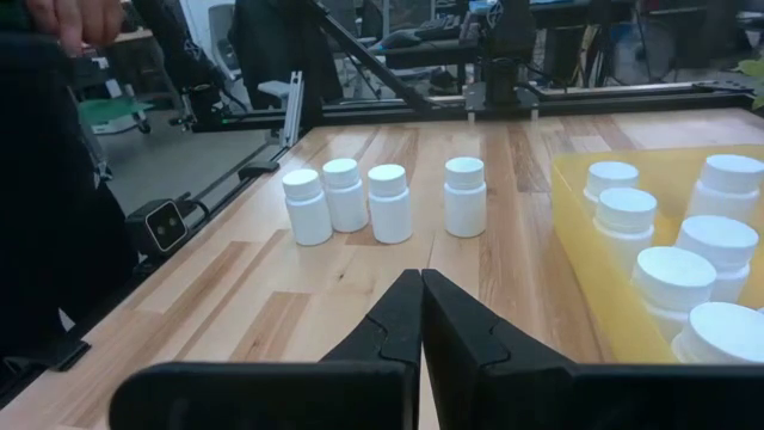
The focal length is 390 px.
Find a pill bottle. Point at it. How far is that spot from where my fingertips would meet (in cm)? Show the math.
Where the fingertips would meet: at (423, 283), depth ~ 10.9 cm
Pill bottle: at (343, 183), depth ~ 38.6 cm
Ahead = object depth - fingertip depth = 38.6 - 10.9 = 27.7 cm
Right of the fingertips ~ -5.3 cm
Down from the fingertips ~ -5.2 cm
Total distance = sqrt(ahead**2 + right**2 + down**2) = sqrt(27.7**2 + (-5.3)**2 + (-5.2)**2) = 28.7 cm
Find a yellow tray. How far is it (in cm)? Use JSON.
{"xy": [670, 166], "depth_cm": 34.8}
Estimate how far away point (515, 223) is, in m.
0.395
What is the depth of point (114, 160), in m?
3.244
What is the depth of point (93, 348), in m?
0.304
